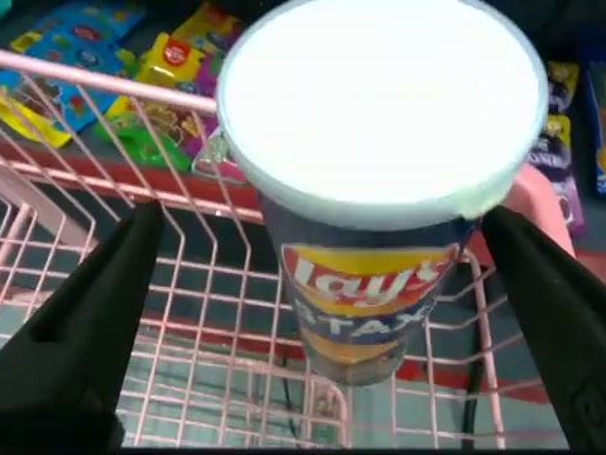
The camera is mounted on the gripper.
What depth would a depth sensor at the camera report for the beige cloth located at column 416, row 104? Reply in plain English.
I can't answer that: there isn't a beige cloth in the photo.

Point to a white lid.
column 378, row 114

